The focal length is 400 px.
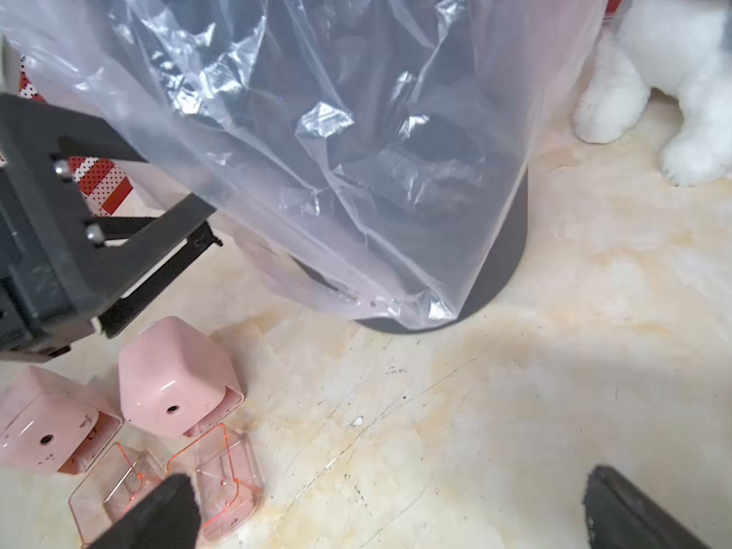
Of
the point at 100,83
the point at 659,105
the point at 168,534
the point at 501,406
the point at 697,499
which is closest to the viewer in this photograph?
the point at 168,534

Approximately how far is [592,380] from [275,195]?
9.15 inches

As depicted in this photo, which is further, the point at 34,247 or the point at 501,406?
the point at 501,406

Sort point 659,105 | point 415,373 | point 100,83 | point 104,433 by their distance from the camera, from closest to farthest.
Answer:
point 100,83 < point 415,373 < point 659,105 < point 104,433

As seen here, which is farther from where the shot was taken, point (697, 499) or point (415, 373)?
point (415, 373)

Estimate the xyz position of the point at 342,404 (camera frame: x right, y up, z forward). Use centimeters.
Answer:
(-1.8, -9.5, 31.8)

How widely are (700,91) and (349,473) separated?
356 millimetres

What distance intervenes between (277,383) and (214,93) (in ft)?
0.867

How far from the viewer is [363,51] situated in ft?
0.434

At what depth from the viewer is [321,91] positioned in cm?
13.5

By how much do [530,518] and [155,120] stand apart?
264mm

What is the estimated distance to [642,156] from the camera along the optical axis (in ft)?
1.099

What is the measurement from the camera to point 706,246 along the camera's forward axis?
0.276 metres

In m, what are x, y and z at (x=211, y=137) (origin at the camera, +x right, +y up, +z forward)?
(-0.050, 0.042, 0.135)

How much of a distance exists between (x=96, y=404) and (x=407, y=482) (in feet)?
0.957

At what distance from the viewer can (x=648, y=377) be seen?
0.812 ft

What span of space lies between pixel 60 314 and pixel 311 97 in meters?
0.110

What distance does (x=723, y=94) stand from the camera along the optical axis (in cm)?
26.6

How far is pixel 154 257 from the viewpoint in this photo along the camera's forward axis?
15.3 cm

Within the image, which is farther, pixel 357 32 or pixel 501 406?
pixel 501 406

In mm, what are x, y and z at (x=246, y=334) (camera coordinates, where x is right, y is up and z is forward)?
(-114, -54, 395)

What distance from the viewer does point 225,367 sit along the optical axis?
35.1 centimetres

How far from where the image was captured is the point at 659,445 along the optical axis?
0.745 ft
